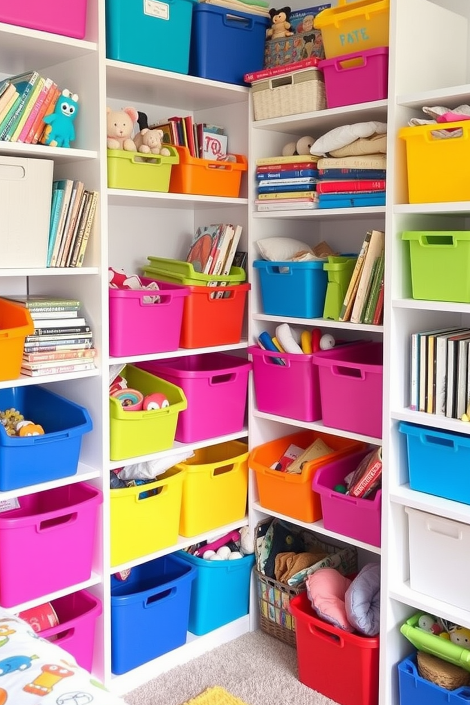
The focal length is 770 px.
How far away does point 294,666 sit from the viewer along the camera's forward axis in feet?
8.57

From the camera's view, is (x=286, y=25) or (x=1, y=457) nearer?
(x=1, y=457)

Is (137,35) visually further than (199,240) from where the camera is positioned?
No

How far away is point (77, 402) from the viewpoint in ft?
7.79

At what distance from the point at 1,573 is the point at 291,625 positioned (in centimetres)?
108

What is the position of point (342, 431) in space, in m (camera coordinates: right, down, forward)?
(0.34, 0.25, 2.45)

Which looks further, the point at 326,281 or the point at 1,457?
the point at 326,281

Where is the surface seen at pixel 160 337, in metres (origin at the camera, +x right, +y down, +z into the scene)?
(-0.24, -0.05, 2.44)

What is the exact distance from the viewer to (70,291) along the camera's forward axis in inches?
92.8

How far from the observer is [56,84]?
2245 mm

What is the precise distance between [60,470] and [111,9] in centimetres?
134

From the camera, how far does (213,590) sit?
2.69 meters

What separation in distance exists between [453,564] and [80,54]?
1.78 meters

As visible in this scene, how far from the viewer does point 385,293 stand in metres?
2.18

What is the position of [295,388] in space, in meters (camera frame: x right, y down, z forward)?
(0.20, 0.12, 2.56)

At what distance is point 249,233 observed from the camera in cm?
265

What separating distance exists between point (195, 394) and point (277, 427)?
0.44 m

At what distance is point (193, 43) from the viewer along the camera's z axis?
250 cm

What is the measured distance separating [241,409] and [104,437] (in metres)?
0.60

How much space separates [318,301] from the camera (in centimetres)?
250

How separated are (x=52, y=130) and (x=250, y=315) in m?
0.93
